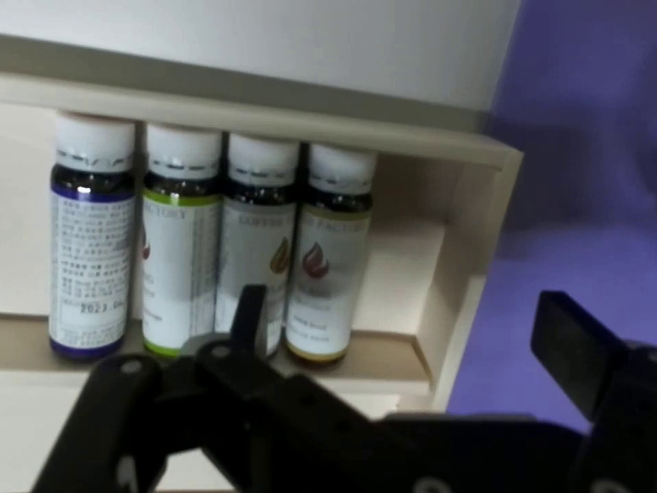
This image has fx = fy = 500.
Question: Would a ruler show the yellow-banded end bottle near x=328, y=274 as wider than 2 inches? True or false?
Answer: false

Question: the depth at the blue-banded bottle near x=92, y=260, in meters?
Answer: The blue-banded bottle near x=92, y=260 sits about 0.156 meters away.

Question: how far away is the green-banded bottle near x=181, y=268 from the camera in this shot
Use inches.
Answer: It's roughly 6.5 inches from the lens.

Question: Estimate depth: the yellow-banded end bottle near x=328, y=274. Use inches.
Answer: I'd estimate 6.8 inches.

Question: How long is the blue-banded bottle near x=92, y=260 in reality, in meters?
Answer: My estimate is 0.080 meters.

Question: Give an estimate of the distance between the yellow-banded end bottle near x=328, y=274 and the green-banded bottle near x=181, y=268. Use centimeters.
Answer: Straight line: 4.9 centimeters.

